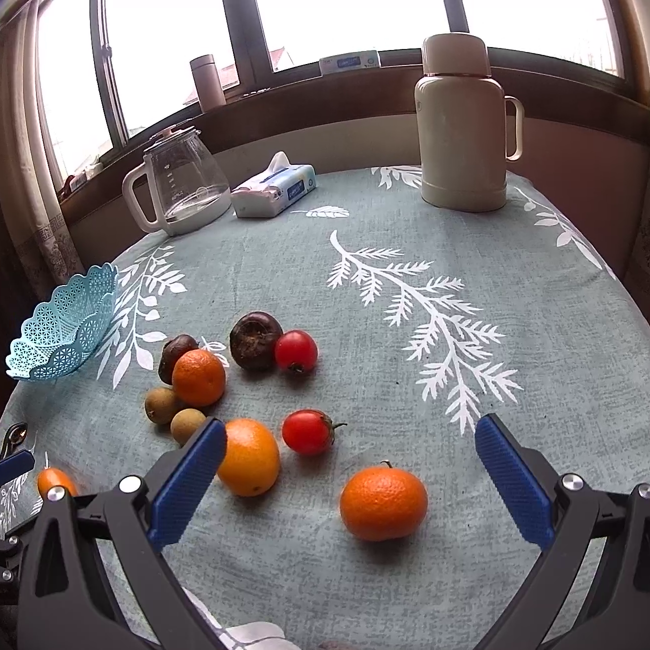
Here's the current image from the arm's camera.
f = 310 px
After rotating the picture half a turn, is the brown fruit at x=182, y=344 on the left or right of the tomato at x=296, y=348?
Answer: right
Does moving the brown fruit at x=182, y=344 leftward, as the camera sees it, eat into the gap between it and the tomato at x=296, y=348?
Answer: no
